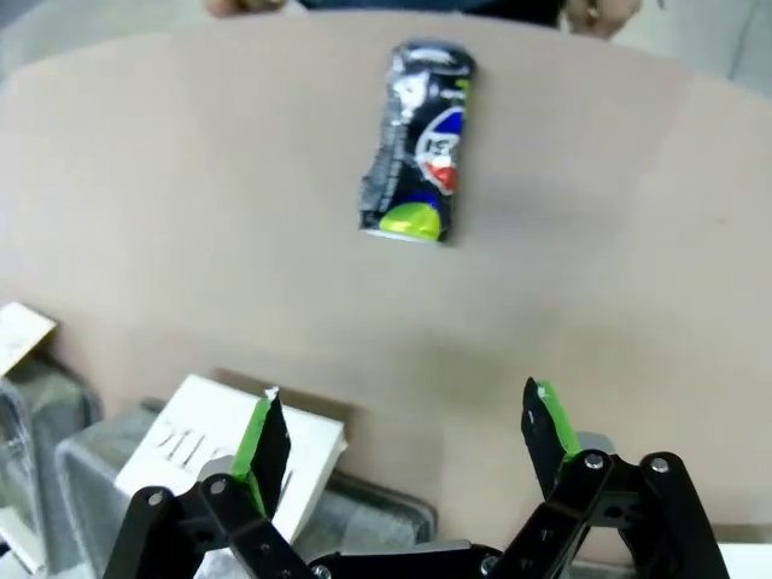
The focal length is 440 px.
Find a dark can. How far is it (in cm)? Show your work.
Location: (419, 145)
Opposite edges: (380, 134), (459, 146)
Apparent size = √((459 - 380)² + (146 - 134)²) = 80 px
Actual size ≈ 4.3 cm
Depth = focal length · actual size / apparent size = 440 · 4.3 / 80 = 23.6 cm
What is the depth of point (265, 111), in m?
0.293
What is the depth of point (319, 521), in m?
0.247
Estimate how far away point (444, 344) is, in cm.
26.6
